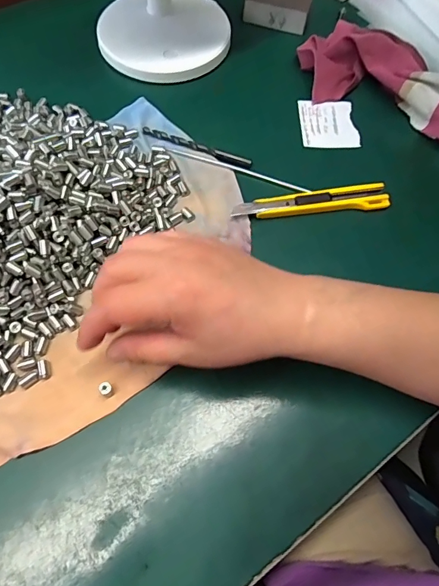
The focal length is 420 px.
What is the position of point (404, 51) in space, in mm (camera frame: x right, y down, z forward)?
(174, -228, 399)

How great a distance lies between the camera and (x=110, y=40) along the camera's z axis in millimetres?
408

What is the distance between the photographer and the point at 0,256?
285mm

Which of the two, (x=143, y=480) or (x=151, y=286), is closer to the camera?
(x=151, y=286)

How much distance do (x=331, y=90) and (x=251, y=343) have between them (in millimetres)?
300

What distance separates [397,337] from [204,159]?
8.78 inches

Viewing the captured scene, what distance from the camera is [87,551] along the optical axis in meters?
0.24

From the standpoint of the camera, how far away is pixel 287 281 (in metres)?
0.25

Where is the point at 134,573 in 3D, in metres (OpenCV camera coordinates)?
(-0.048, 0.156, 0.239)

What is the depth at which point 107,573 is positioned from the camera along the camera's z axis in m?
0.24

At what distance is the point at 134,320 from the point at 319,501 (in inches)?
6.27

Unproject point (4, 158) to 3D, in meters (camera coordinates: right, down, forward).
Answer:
(-0.166, -0.104, 0.318)

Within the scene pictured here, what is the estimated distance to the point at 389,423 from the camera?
273 mm

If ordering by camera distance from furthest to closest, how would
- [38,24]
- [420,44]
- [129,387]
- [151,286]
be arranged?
[38,24]
[420,44]
[129,387]
[151,286]

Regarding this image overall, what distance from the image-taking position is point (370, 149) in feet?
1.37

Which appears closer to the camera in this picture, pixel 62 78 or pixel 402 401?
pixel 402 401

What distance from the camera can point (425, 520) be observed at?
1.734ft

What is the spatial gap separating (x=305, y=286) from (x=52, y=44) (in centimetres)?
49.7

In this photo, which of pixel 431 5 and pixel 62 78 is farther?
pixel 62 78

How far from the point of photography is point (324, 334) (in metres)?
0.24

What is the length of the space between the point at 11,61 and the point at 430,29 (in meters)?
0.48

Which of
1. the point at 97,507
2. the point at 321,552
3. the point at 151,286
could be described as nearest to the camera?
the point at 151,286

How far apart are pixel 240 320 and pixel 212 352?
2.7 centimetres
